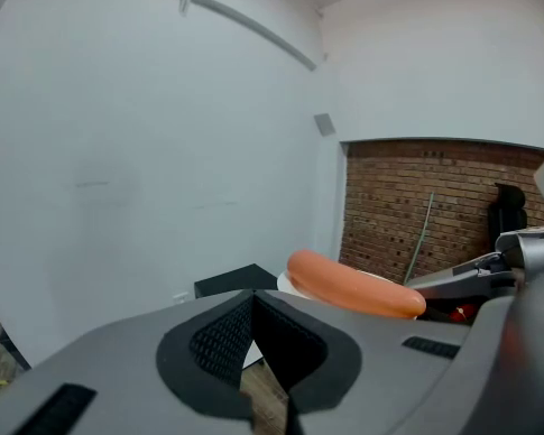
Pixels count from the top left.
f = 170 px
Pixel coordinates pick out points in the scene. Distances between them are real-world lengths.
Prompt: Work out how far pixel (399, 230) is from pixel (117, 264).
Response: 197.2 cm

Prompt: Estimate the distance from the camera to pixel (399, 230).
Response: 134.9 cm

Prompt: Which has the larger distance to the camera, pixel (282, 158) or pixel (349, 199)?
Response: Pixel (349, 199)

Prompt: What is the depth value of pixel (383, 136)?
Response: 118.3 cm

